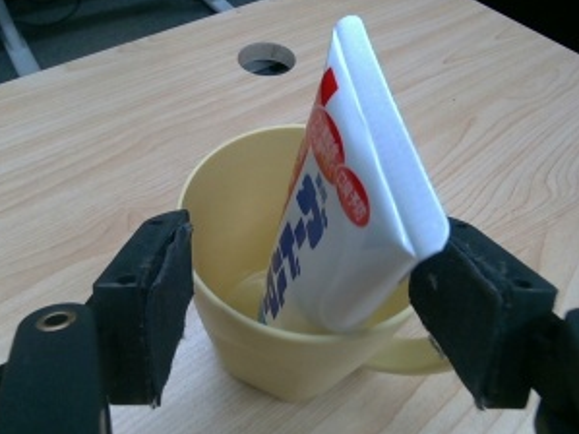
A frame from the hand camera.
Tell me how far into the scene point (x=192, y=90) sits, measured from the camera.

32.5 cm.

Using depth, how far is the white toothpaste tube @ (x=353, y=190) from the pale yellow mug @ (x=233, y=217)?

10.6 cm.

Point (x=388, y=394) to point (x=471, y=421), how far?

3.9 cm.

How far does the pale yellow mug @ (x=233, y=217) lie from the point of view of this shot?

18.0 cm.

Who is nearer to the camera, point (x=388, y=394) or point (x=461, y=301)?

Point (x=461, y=301).

Ranking the white toothpaste tube @ (x=353, y=190) and point (x=45, y=80) by distance from the camera, which comes out farther?

Point (x=45, y=80).

